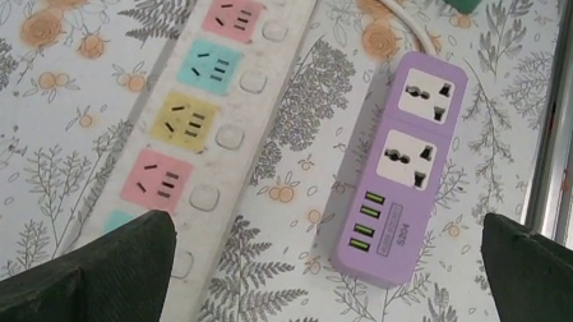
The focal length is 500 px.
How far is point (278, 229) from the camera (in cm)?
33.2
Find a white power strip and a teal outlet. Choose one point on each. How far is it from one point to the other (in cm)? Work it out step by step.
White power strip: pixel (186, 164), depth ≈ 30.8 cm
Teal outlet: pixel (208, 65), depth ≈ 33.1 cm
Gap across the image ≈ 6.5 cm
Depth gap = 33.1 − 30.8 = 2.3 cm
Distance = √(gap across the image² + depth gap²) = √(6.5² + 2.3²) = 6.9 cm
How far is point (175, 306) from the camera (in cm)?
28.2
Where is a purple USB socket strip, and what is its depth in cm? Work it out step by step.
Pixel: (391, 210)
Edges: (367, 157), (439, 182)
Apparent size = √((439 − 367)² + (182 − 157)²) = 76 px
Actual size ≈ 4.9 cm
Depth = focal length × actual size ÷ apparent size = 500 × 4.9 ÷ 76 = 32.2 cm
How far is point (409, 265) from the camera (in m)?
0.303
